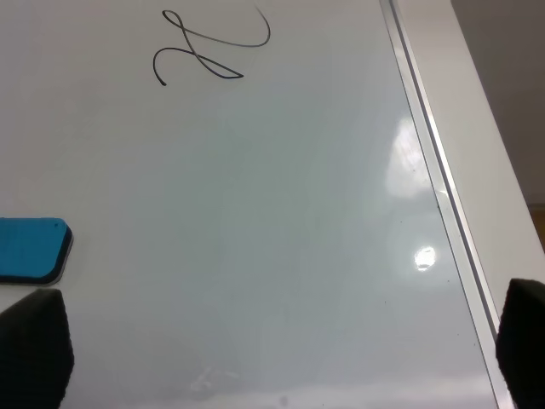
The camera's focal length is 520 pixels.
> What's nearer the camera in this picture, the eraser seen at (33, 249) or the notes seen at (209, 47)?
eraser
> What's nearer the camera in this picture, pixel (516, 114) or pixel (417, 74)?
pixel (417, 74)
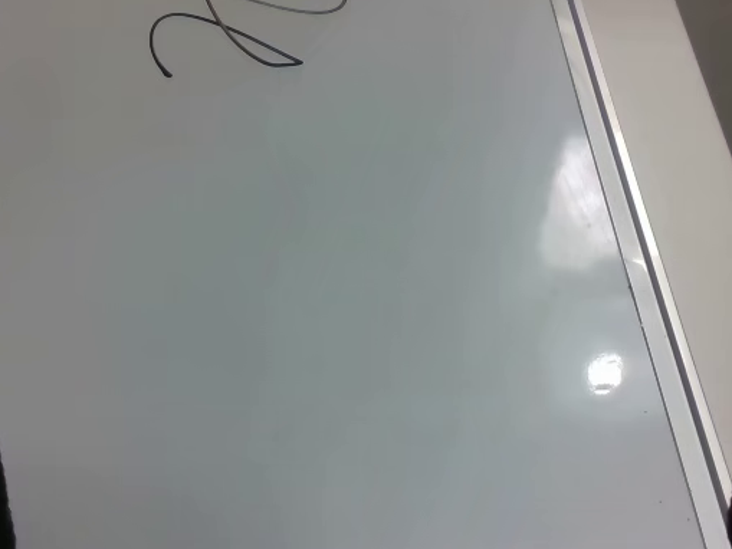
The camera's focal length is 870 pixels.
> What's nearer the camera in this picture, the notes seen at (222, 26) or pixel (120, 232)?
pixel (120, 232)
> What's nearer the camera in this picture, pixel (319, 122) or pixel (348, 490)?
pixel (348, 490)
